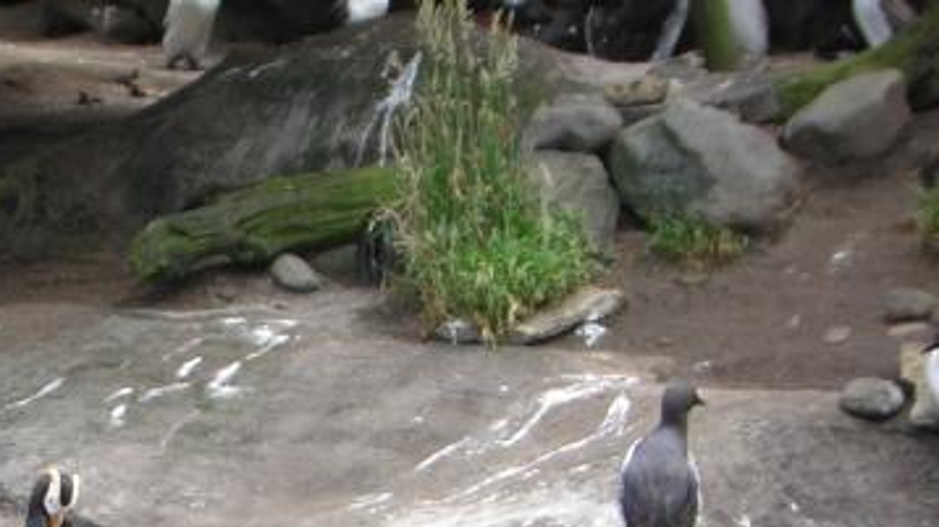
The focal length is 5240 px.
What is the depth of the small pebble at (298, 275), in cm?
1105.0
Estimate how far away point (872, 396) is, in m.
10.357
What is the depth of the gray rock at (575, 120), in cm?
1320.0
